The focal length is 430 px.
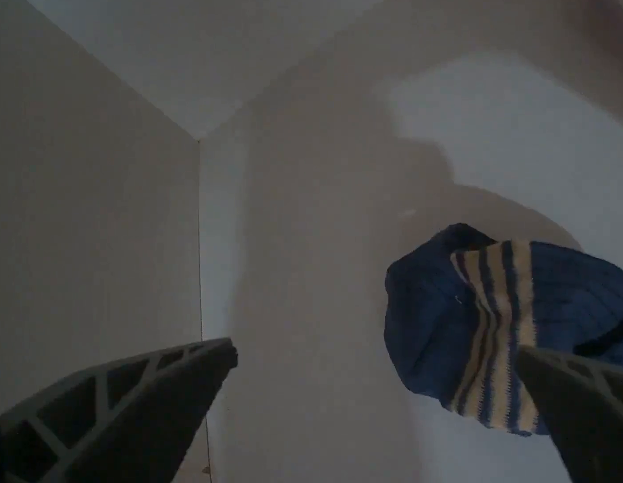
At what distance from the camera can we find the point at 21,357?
0.253m

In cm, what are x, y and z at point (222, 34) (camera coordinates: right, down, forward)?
(-9.9, -22.0, 45.4)

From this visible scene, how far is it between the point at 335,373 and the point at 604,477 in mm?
223

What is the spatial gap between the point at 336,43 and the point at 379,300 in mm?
320

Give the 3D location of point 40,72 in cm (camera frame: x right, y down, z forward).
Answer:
(-24.3, -14.7, 36.9)

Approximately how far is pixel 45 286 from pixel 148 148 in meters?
0.209

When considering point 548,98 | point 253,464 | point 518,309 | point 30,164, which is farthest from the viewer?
point 30,164

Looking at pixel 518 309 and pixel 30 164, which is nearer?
pixel 518 309

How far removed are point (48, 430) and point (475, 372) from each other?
0.549 feet

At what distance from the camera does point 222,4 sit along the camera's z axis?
1.408 ft

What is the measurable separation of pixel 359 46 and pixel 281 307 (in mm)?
283

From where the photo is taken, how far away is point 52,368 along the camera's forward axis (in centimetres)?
26.9

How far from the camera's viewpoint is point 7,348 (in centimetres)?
24.9

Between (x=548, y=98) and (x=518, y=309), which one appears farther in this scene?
(x=548, y=98)

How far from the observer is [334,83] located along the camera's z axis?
433 mm

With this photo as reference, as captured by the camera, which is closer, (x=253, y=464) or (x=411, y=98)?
(x=253, y=464)

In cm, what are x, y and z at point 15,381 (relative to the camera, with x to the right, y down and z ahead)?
(-17.3, 8.1, 24.4)

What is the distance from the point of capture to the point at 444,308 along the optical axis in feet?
0.687

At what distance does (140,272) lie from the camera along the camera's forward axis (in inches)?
14.58

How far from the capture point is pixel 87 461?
0.067 metres

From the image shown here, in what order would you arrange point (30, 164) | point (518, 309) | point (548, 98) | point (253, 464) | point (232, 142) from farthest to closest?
point (232, 142), point (30, 164), point (253, 464), point (548, 98), point (518, 309)

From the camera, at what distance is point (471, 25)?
0.347 metres

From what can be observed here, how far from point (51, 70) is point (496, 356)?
1.415 feet
